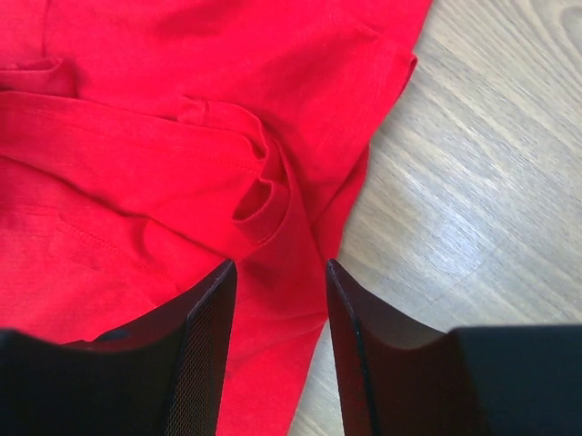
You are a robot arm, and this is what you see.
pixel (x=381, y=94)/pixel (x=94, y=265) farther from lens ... pixel (x=94, y=265)
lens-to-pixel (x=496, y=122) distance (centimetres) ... 17.9
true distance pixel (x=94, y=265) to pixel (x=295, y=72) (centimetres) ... 16.2
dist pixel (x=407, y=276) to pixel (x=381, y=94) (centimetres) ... 9.8
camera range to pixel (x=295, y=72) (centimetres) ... 17.8
